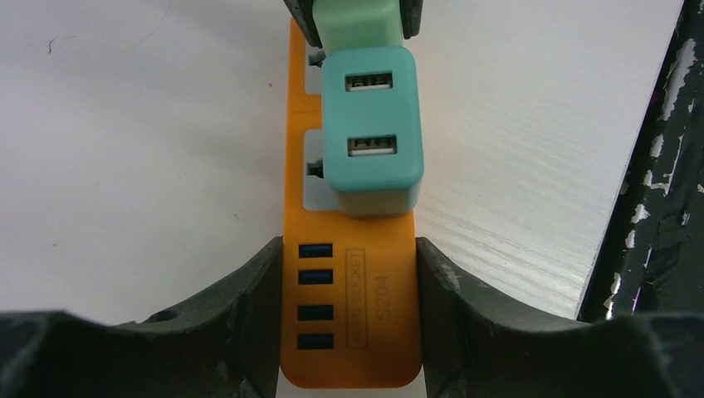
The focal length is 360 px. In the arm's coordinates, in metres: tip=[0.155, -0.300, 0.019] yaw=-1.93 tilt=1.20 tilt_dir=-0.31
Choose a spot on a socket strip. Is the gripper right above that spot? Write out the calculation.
Socket strip: pixel (349, 315)
Where the gripper would land: (352, 245)
Offset right in the picture ≈ 0.001 m
Offset up in the picture ≈ -0.028 m
Picture right, in the arm's axes = (cos(yaw), sin(yaw)) = (cos(-1.93), sin(-1.93)) = (-0.352, -0.936)
Picture up, in the arm's axes = (-sin(yaw), cos(yaw)) = (0.936, -0.352)
Move = offset right · picture right + offset up · picture up = 0.001 · (-0.352, -0.936) + (-0.028) · (0.936, -0.352) = (-0.027, 0.009) m
Target = tip + move = (0.155, -0.300) + (-0.027, 0.009) = (0.128, -0.291) m
Distance to move = √((-0.027)² + 0.009²) = 0.028 m
Lined up (within 0.02 m)? 0.028 ≥ 0.02, so no
